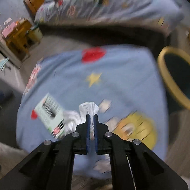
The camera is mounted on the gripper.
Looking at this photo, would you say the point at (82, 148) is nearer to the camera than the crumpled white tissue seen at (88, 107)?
Yes.

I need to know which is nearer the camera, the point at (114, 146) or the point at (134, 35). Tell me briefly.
The point at (114, 146) is nearer the lens.

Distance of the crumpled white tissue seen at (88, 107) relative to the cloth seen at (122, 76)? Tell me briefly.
Close to 17cm.

